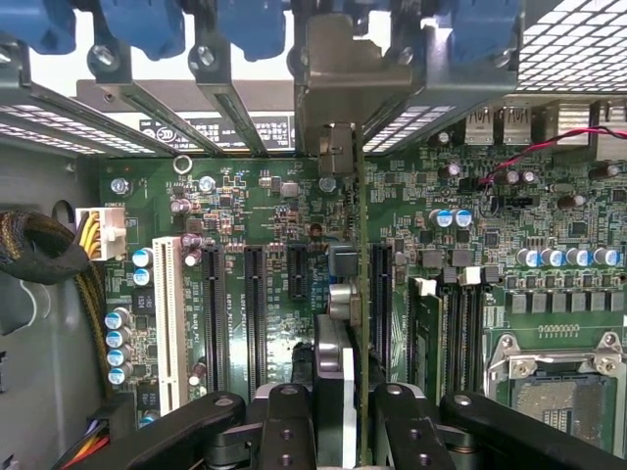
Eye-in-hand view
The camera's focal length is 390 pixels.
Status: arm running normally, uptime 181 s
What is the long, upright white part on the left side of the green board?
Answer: It is a white expansion card slot.
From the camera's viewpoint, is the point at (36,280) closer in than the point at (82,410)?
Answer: yes
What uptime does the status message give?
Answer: 181 s
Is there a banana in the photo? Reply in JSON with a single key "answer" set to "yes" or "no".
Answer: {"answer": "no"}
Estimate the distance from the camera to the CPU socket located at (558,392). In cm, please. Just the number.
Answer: 20.0
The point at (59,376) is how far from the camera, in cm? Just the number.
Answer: 16.4
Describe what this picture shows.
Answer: A black gripper is holding a card upright over a green motherboard inside an open metal computer case.
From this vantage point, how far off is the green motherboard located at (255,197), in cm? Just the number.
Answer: 18.8
